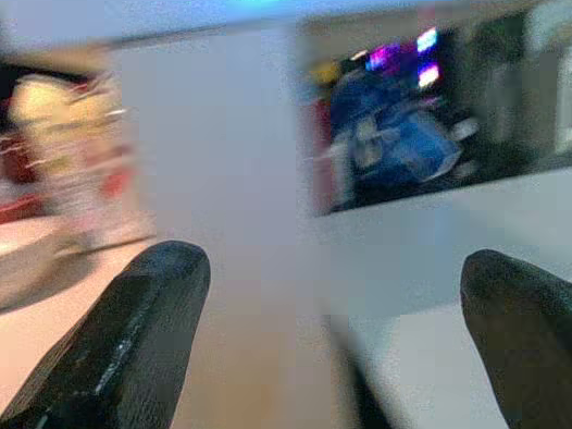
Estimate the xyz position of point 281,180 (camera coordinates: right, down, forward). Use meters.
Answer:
(-0.003, -0.017, 0.232)

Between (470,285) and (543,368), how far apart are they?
2.9 cm

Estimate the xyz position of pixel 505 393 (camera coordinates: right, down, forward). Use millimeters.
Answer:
(43, 35, 85)

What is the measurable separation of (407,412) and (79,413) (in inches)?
12.19

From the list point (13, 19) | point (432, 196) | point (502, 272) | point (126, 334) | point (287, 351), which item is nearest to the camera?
point (126, 334)

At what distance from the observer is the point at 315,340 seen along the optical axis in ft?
0.867

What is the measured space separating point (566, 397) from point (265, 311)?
0.198m

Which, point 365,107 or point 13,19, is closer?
point 13,19

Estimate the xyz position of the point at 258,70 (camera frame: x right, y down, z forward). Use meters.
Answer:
(-0.013, -0.070, 0.217)

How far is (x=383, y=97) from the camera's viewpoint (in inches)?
35.28

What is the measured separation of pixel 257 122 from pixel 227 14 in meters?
0.051

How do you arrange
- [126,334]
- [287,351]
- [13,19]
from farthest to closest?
[287,351]
[13,19]
[126,334]

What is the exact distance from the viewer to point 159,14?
0.663 feet

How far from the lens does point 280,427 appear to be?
11.04 inches

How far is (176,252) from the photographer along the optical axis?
0.292ft

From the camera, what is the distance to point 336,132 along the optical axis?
2.868ft

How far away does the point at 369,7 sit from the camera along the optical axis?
0.229m

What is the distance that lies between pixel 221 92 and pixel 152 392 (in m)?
0.171

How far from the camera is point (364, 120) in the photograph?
873mm

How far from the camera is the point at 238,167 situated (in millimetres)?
227

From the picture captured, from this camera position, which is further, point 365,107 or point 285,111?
point 365,107

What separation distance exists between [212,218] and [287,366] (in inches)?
4.12

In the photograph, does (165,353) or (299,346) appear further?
(299,346)
